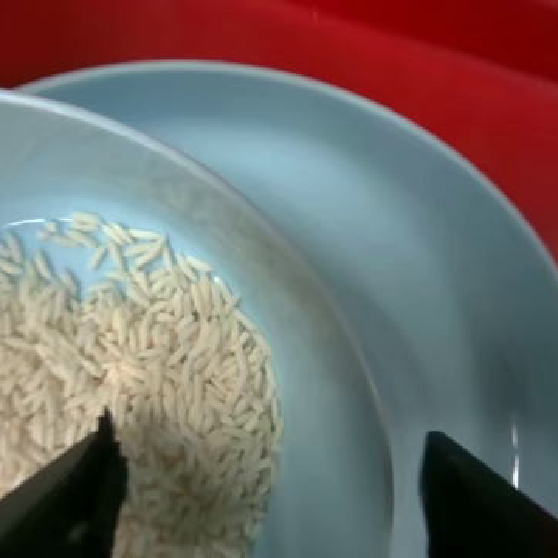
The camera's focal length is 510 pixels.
From the end effector fingertips to the smooth round plate located at [428, 254] it is 0.061 m.
In the pointing direction, the distance still to close between the jaws and the rice-filled bowl located at [31, 273] is 0.027 m.
In its own frame, the gripper should go toward the rice-filled bowl located at [31, 273] by 0.051 m left and 0.026 m up.
